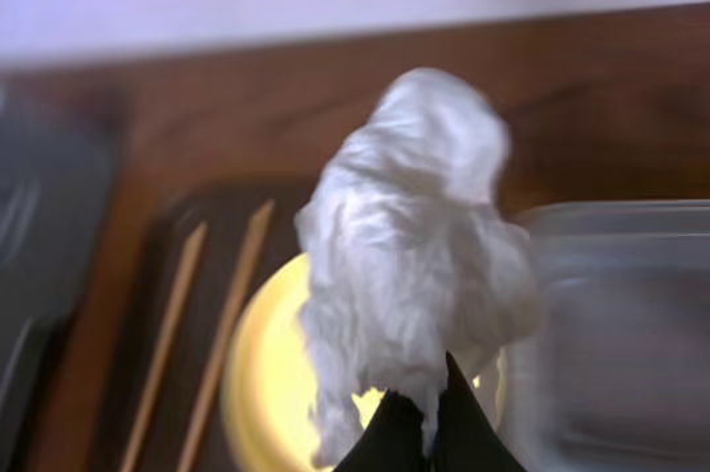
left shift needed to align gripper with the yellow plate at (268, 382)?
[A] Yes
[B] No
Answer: [A]
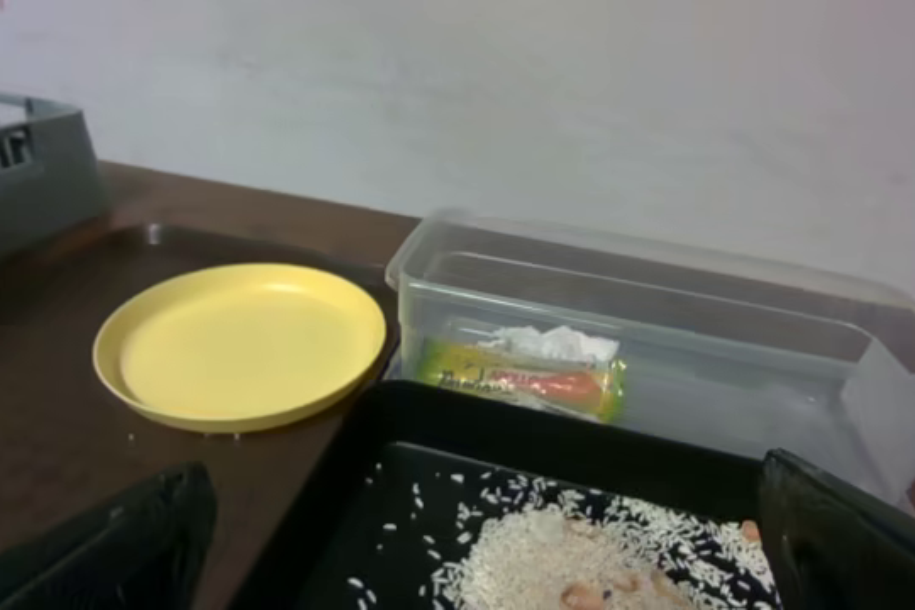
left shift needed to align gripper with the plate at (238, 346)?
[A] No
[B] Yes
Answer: [B]
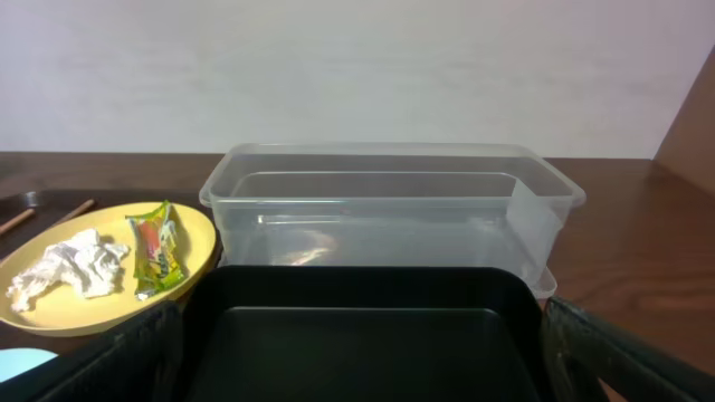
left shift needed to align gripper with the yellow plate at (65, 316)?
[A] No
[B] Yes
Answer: [B]
